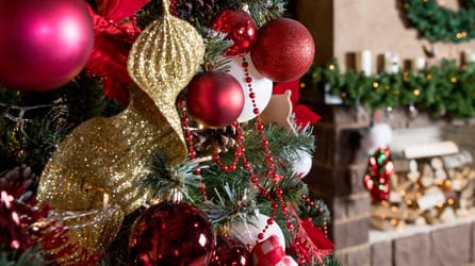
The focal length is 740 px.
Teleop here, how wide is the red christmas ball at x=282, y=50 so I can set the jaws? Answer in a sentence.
I'd estimate 3.0 inches.

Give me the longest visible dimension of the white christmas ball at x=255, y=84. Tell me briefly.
Looks like 3.0 inches.

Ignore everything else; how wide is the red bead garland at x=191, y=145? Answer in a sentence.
My estimate is 0.3 inches.

